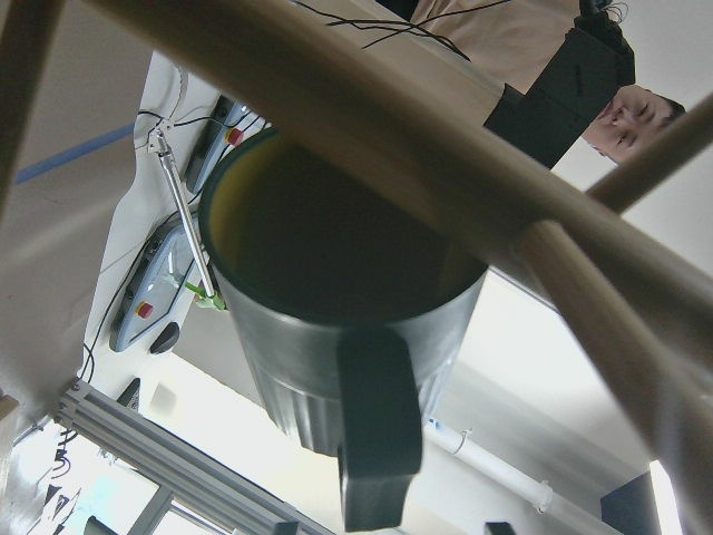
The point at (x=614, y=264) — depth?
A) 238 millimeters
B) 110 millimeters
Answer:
B) 110 millimeters
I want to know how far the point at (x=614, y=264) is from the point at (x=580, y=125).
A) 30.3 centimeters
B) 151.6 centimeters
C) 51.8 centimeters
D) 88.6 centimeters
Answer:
D) 88.6 centimeters
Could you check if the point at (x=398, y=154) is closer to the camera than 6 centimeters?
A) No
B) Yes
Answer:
A) No
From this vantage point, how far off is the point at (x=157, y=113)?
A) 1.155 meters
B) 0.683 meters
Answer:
B) 0.683 meters
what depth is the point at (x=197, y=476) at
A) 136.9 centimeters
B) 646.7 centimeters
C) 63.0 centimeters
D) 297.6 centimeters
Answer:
C) 63.0 centimeters
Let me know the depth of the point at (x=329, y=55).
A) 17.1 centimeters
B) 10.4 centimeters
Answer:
B) 10.4 centimeters
